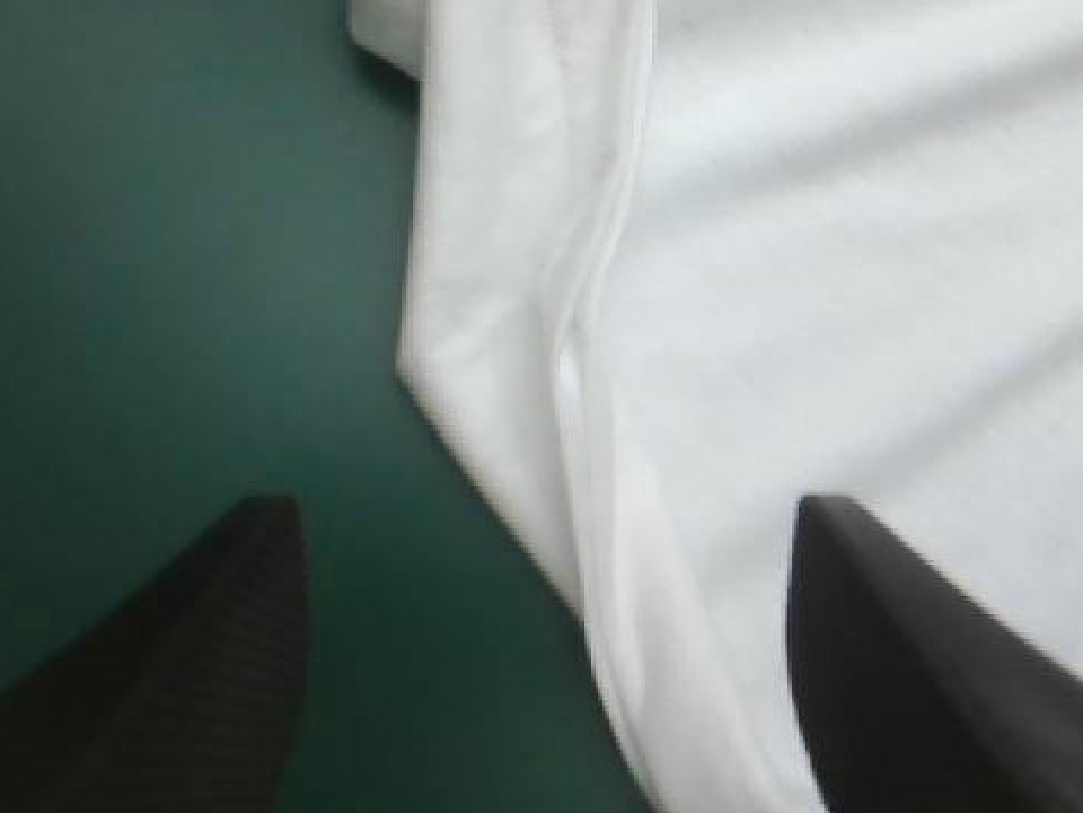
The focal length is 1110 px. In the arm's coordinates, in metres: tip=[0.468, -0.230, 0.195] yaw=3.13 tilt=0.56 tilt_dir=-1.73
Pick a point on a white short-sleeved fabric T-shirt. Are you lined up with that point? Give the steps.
White short-sleeved fabric T-shirt: pixel (849, 116)
Where the gripper would land: (508, 538)
Gap right in the picture ≈ 0.078 m
Gap up in the picture ≈ 0.090 m
Picture right, in the arm's axes = (cos(yaw), sin(yaw)) = (cos(3.13), sin(3.13)) = (-1.000, 0.012)
Picture up, in the arm's axes = (-sin(yaw), cos(yaw)) = (-0.012, -1.000)
Move = gap right · picture right + gap up · picture up = 0.078 · (-1.000, 0.012) + 0.090 · (-0.012, -1.000) = (-0.079, -0.089) m
New position = tip + move = (0.468, -0.230) + (-0.079, -0.089) = (0.389, -0.319) m
Distance to move = √((-0.079)² + (-0.089)²) = 0.119 m
Lined up (within 0.02 m)? 0.119 ≥ 0.02, so no
